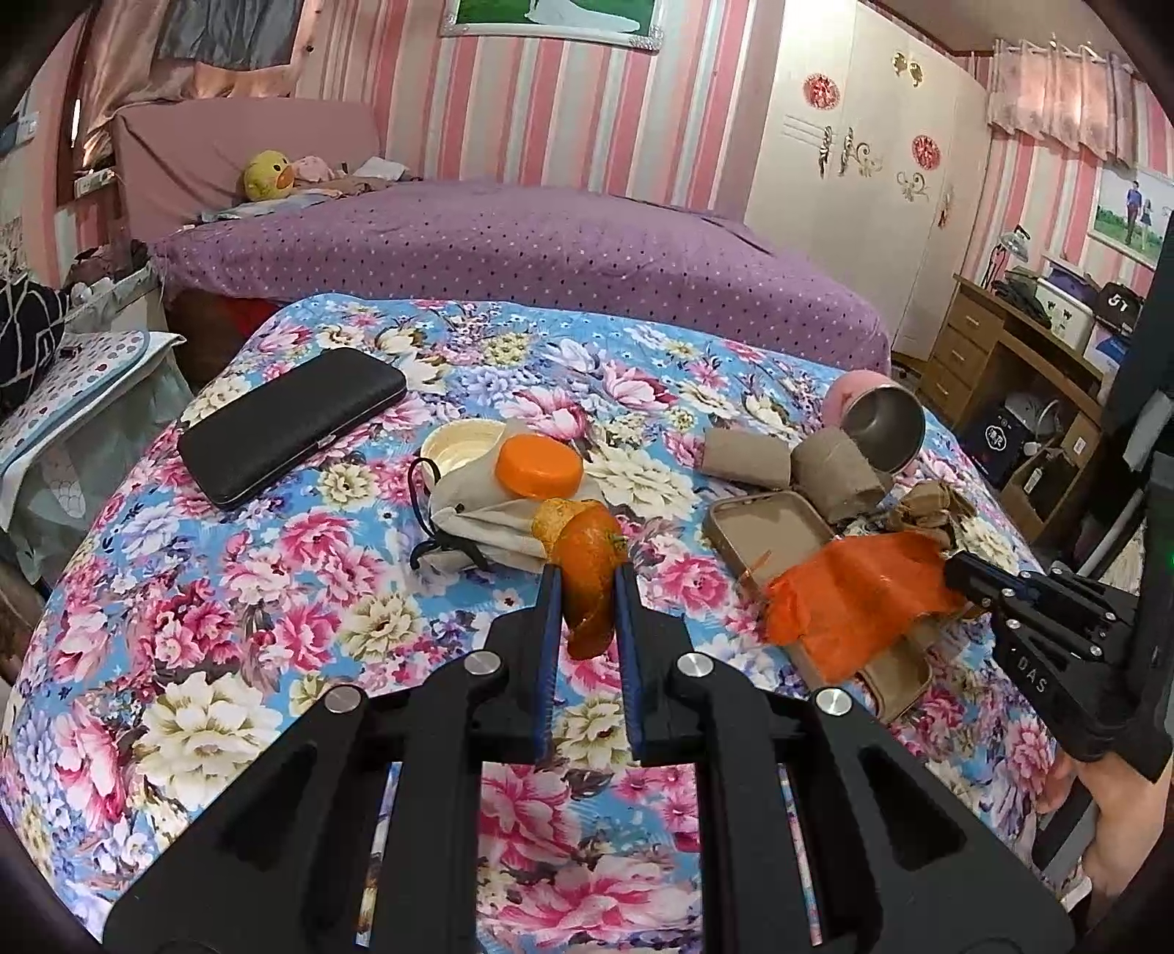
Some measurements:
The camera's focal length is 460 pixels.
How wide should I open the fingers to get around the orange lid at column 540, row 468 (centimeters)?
roughly 3.8 cm

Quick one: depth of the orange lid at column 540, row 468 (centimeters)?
roughly 20.0 cm

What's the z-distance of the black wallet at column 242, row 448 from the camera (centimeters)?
roughly 20.4 cm

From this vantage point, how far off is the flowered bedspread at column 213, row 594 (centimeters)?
roughly 14.6 cm

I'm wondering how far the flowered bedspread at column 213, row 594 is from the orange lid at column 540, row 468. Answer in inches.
roughly 6.5 in

